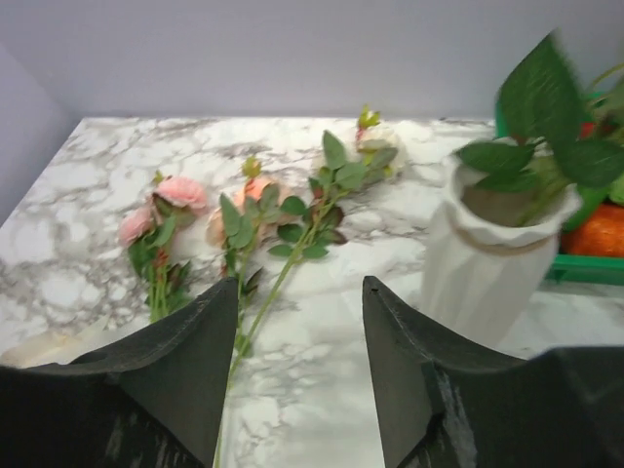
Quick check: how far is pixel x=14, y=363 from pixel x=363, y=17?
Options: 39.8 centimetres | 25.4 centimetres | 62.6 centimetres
62.6 centimetres

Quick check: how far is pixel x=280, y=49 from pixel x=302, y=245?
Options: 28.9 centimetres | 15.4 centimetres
28.9 centimetres

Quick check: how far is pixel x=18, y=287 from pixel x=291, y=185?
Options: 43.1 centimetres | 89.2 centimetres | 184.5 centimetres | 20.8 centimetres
43.1 centimetres

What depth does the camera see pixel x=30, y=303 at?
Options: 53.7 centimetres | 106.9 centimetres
53.7 centimetres

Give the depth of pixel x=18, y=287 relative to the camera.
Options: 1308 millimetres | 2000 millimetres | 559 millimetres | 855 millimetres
559 millimetres

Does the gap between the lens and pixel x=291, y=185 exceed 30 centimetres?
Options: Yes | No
Yes

